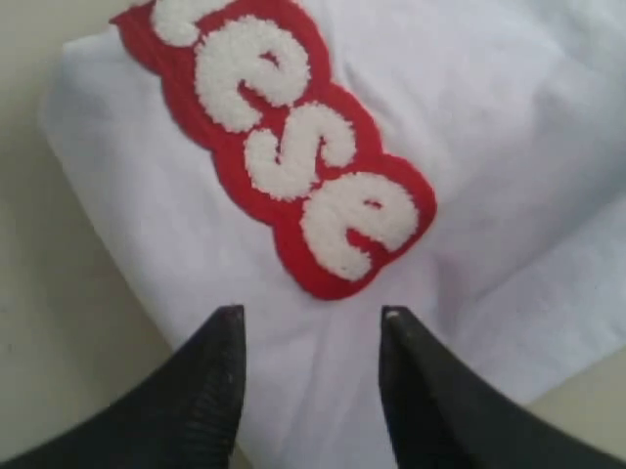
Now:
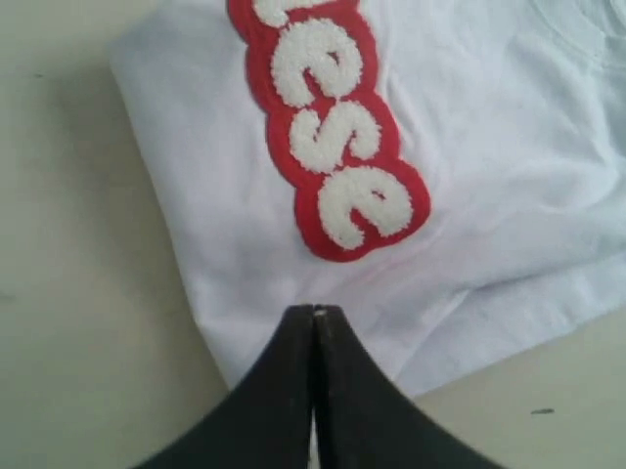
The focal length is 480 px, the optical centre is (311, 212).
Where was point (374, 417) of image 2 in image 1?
on the gripper
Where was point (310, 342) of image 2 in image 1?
on the gripper
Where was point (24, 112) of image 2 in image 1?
out of view
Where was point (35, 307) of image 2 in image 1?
out of view
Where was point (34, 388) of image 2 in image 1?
out of view
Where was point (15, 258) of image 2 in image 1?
out of view
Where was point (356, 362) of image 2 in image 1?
on the gripper
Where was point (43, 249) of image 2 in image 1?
out of view
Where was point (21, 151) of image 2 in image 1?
out of view
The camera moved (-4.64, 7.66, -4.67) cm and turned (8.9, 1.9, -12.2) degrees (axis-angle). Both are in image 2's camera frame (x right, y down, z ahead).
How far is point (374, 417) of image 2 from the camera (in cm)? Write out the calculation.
Match in image 1: it moves with the camera, so can't triangulate
Depth by eye ≈ 7.1 cm
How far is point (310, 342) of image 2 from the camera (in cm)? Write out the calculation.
Match in image 1: it moves with the camera, so can't triangulate
Depth by eye ≈ 9.7 cm
